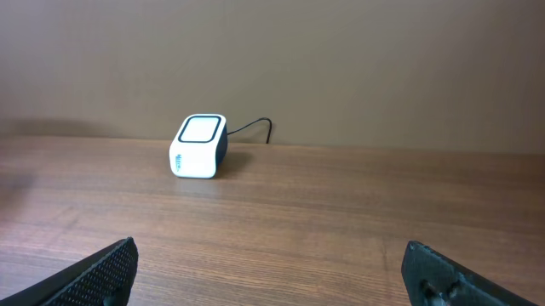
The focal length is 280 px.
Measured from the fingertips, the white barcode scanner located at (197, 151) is 41.8 cm away.
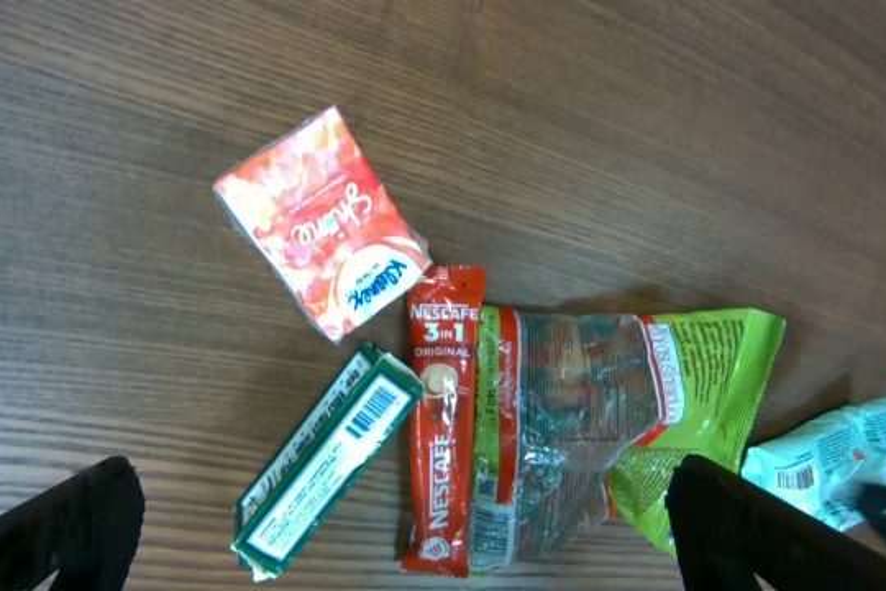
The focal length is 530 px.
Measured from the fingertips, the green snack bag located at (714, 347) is 22.3 cm away.
